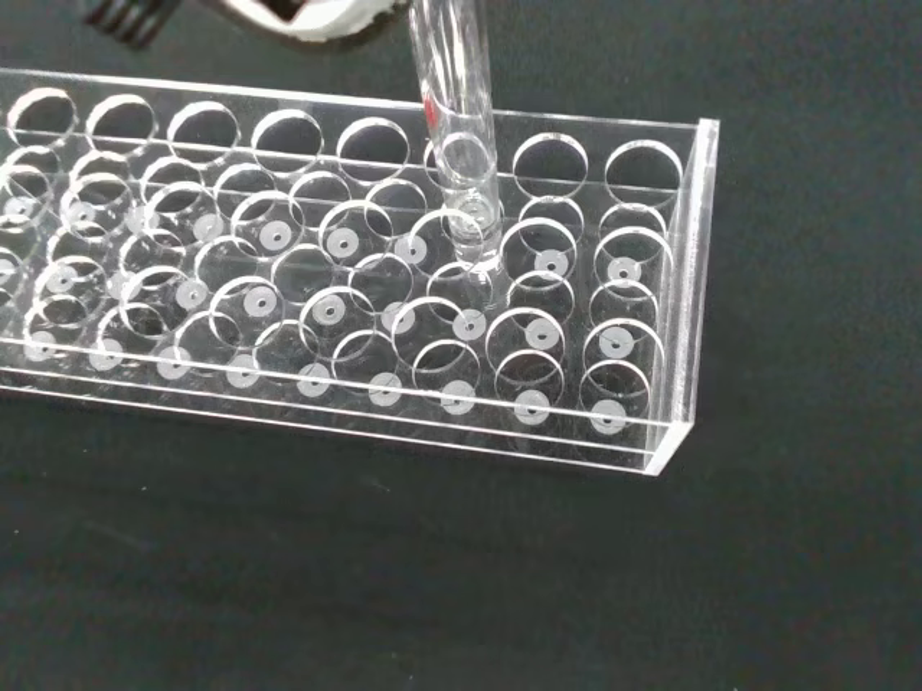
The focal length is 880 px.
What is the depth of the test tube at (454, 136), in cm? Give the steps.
Real size ≈ 1.7 cm
Edge pixels: (430, 139), (495, 132)
Size in the image = √((495 − 430)² + (139 − 132)²) = 65 px
Distance = focal length × real size ÷ size in the image = 880 × 1.7 ÷ 65 = 23.0 cm
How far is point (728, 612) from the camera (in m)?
0.262
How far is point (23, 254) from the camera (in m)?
0.307
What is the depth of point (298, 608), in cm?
27.3
